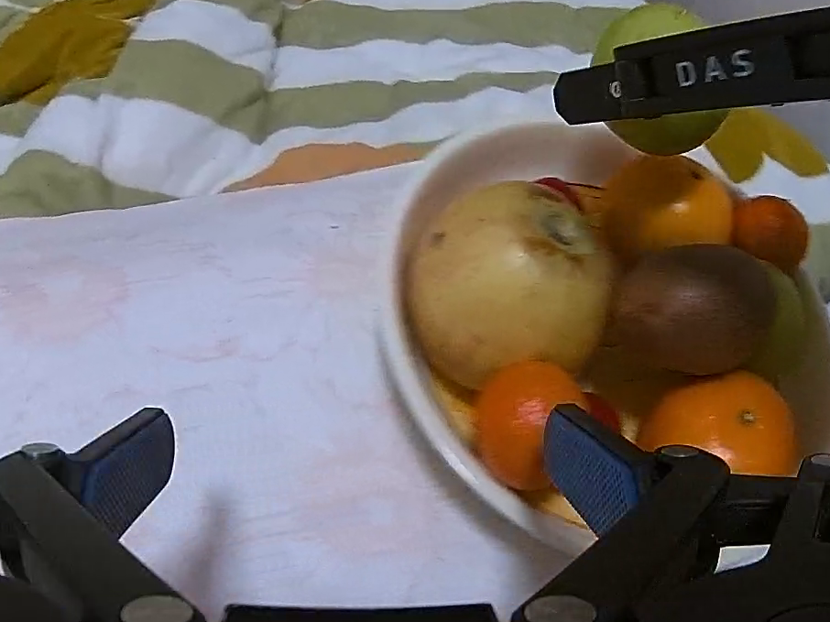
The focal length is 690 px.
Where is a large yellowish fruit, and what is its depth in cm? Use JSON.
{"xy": [511, 284], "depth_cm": 20.1}
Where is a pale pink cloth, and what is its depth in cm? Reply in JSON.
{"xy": [85, 321], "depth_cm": 24.0}
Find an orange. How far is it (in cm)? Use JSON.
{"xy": [671, 201], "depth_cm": 25.4}
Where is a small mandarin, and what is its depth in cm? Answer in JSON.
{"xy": [772, 229], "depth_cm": 24.8}
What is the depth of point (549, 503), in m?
0.20
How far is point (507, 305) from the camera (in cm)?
20.1
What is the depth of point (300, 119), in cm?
59.3
